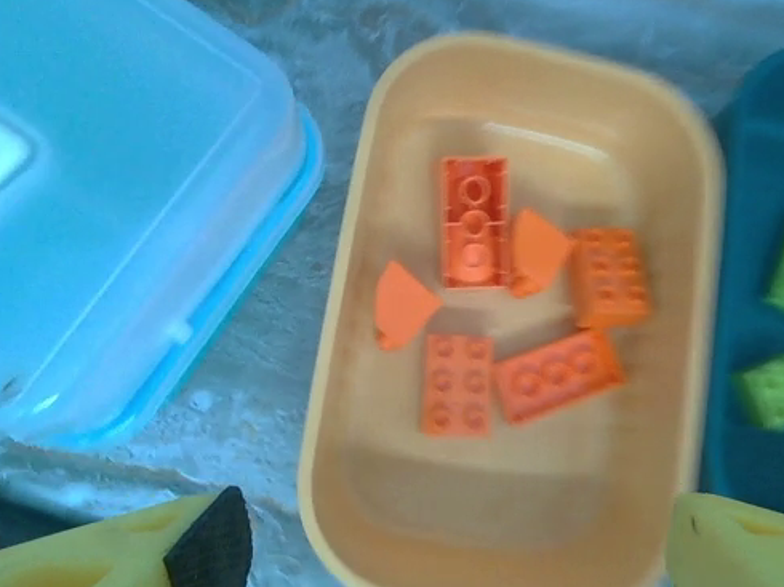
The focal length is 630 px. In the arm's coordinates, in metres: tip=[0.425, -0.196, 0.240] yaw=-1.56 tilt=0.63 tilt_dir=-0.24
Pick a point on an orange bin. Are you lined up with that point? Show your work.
Orange bin: at (344, 439)
Going straight down, the gripper lands at: (373, 437)
Gap right in the picture ≈ -0.013 m
Gap up in the picture ≈ -0.001 m
Picture right, in the arm's axes = (cos(yaw), sin(yaw)) = (cos(-1.56), sin(-1.56)) = (0.011, -1.000)
Picture up, in the arm's axes = (-sin(yaw), cos(yaw)) = (1.000, 0.011)
Move = gap right × picture right + gap up × picture up = -0.013 × (0.011, -1.000) + (-0.001) × (1.000, 0.011) = (-0.001, 0.013) m
Goal = tip + move = (0.425, -0.196) + (-0.001, 0.013) = (0.424, -0.183) m
Distance to move = √((-0.001)² + 0.013²) = 0.013 m
Lined up (within 0.02 m)? 0.013 < 0.02, so yes
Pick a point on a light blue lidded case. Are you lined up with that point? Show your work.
Light blue lidded case: at (71, 245)
Going straight down, the gripper lands at: (373, 437)
Gap right in the picture ≈ -0.096 m
Gap up in the picture ≈ 0.064 m
Picture right, in the arm's axes = (cos(yaw), sin(yaw)) = (cos(-1.56), sin(-1.56)) = (0.011, -1.000)
Picture up, in the arm's axes = (-sin(yaw), cos(yaw)) = (1.000, 0.011)
Move = gap right × picture right + gap up × picture up = -0.096 × (0.011, -1.000) + 0.064 × (1.000, 0.011) = (0.063, 0.097) m
Goal = tip + move = (0.425, -0.196) + (0.063, 0.097) = (0.488, -0.099) m
Distance to move = √(0.063² + 0.097²) = 0.116 m
Lined up (within 0.02 m)? 0.116 ≥ 0.02, so no
